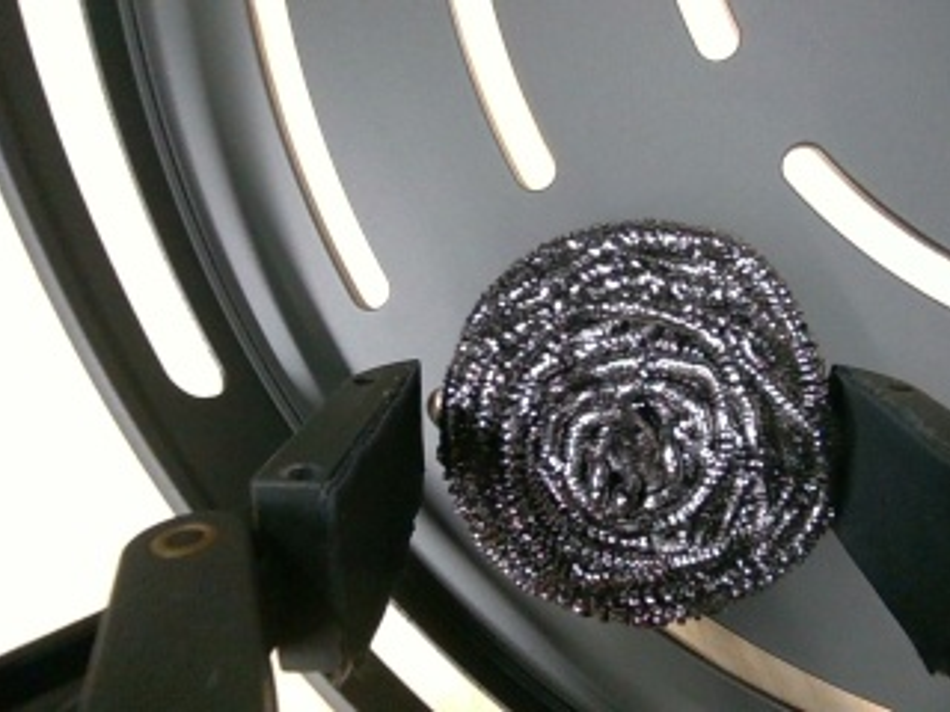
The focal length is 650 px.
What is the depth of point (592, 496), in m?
0.072
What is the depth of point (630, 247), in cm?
7.5
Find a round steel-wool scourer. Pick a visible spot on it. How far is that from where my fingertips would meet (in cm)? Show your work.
Where the fingertips would meet: pixel (607, 405), depth ≈ 11.2 cm
Round steel-wool scourer: pixel (633, 413), depth ≈ 7.2 cm
Ahead = object depth - fingertip depth = 7.2 - 11.2 = -4.0 cm
Right of the fingertips ≈ 0.0 cm
Down from the fingertips ≈ -0.2 cm
Straight-line distance = √(ahead² + right² + down²) = √((-4.0)² + 0.0² + (-0.2)²) = 4.0 cm
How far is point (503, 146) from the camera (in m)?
0.122
